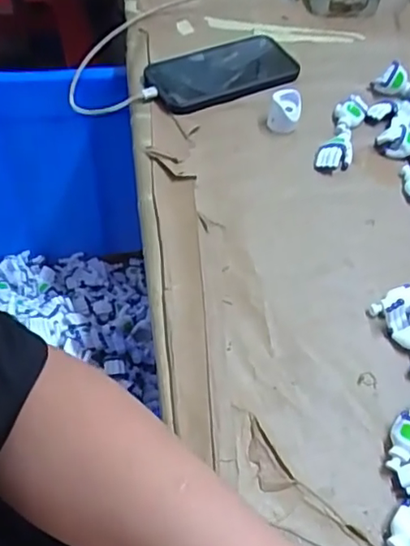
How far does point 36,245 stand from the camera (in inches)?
36.25

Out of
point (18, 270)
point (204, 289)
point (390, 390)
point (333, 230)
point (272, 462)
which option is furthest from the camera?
point (18, 270)

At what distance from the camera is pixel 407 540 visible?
33.2 cm

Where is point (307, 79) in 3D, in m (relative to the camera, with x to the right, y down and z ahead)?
(0.115, -0.210, 0.669)

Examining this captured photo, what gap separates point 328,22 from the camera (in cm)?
73.2

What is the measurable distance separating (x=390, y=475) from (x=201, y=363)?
16.0 cm

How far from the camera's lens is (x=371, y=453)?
38.1cm

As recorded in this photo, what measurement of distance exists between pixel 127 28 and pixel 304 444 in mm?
532

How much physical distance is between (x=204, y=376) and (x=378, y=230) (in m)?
0.227

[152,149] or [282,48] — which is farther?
[282,48]

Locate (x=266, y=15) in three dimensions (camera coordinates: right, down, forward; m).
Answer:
(0.073, -0.295, 0.715)

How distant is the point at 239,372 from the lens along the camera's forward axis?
1.379ft

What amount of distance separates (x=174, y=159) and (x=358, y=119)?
200 mm

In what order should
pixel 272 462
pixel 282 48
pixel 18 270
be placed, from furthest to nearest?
pixel 18 270 > pixel 282 48 > pixel 272 462

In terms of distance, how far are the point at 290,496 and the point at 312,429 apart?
0.053 metres

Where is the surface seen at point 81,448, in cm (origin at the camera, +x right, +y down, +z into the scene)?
(-6.4, 9.1, 27.8)

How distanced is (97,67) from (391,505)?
0.604m

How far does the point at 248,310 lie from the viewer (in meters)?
0.462

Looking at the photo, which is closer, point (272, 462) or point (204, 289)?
point (272, 462)

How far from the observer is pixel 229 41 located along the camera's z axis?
0.708 m

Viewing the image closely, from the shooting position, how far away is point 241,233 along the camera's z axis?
0.509 meters

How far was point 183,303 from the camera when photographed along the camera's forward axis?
0.460 m

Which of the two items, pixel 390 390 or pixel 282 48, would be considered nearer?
pixel 390 390
